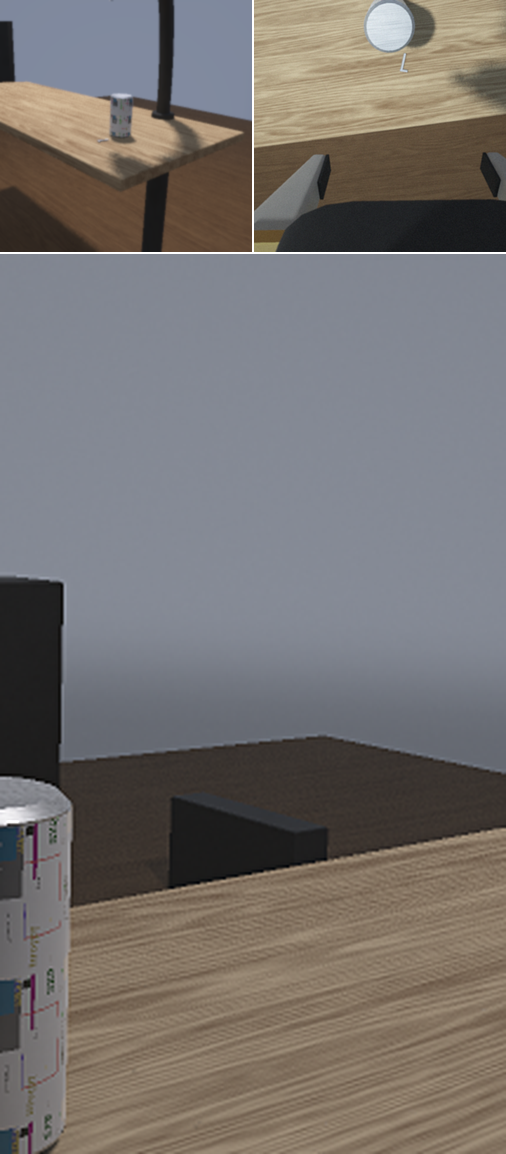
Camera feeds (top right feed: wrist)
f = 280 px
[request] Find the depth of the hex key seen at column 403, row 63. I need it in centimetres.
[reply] Approximately 50.1 centimetres.
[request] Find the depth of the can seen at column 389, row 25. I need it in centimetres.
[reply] Approximately 35.8 centimetres.
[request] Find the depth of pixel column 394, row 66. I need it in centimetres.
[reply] Approximately 50.8 centimetres.
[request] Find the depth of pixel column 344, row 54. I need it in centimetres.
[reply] Approximately 50.0 centimetres.
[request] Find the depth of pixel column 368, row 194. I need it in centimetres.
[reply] Approximately 176.1 centimetres.
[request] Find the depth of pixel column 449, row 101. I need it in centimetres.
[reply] Approximately 53.7 centimetres.
